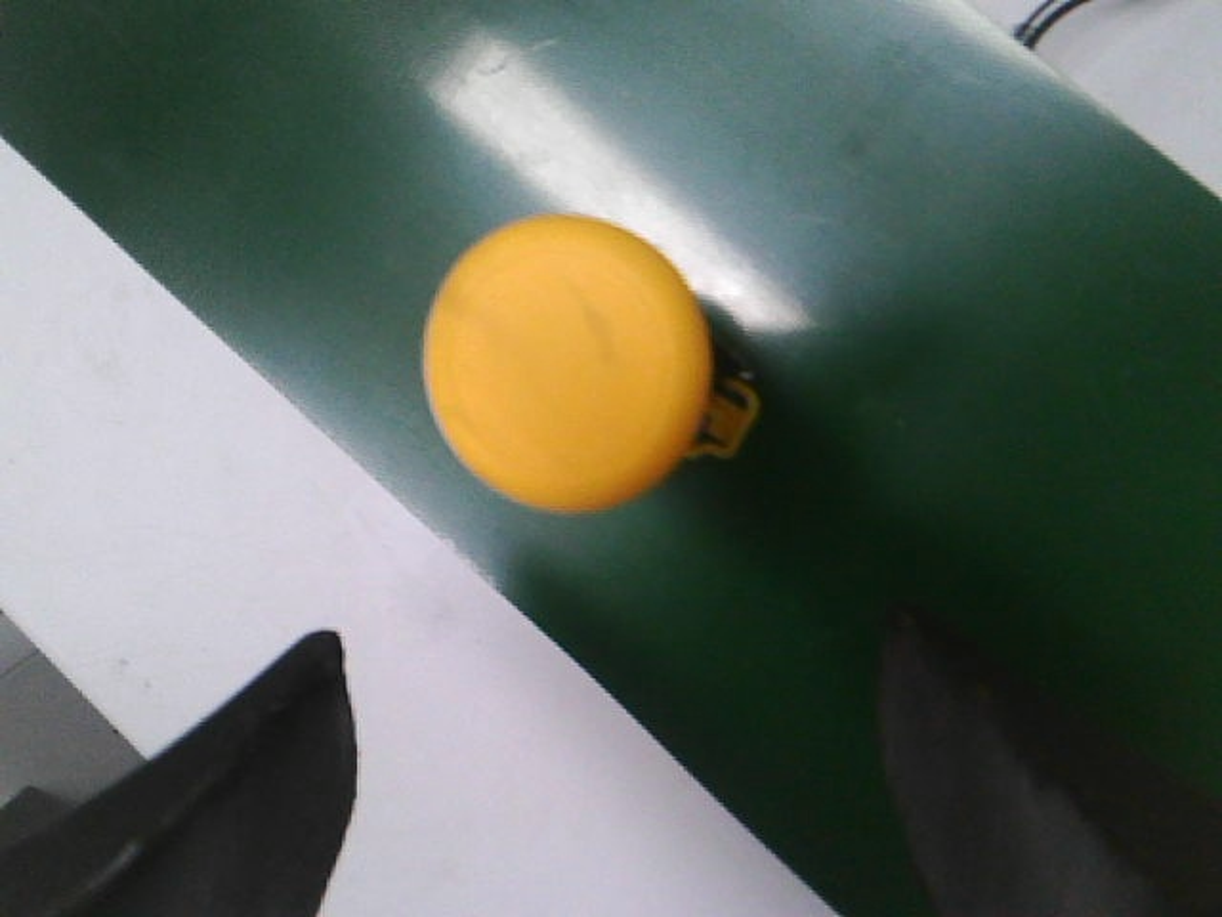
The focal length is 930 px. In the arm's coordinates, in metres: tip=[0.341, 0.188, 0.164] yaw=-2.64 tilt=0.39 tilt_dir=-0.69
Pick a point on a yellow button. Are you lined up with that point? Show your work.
Yellow button: pixel (566, 335)
Where the gripper would land: (674, 596)
Error right in the image ≈ -0.002 m
Error up in the image ≈ 0.042 m
Image right, in the arm's axes = (cos(yaw), sin(yaw)) = (cos(-2.64), sin(-2.64)) = (-0.877, -0.481)
Image up, in the arm's axes = (-sin(yaw), cos(yaw)) = (0.481, -0.877)
Move = error right × image right + error up × image up = -0.002 × (-0.877, -0.481) + 0.042 × (0.481, -0.877) = (0.022, -0.036) m
Goal = tip + move = (0.341, 0.188) + (0.022, -0.036) = (0.363, 0.152) m
Length of the move = √(0.022² + (-0.036)²) = 0.042 m
Lined up (within 0.02 m)? 0.042 ≥ 0.02, so no
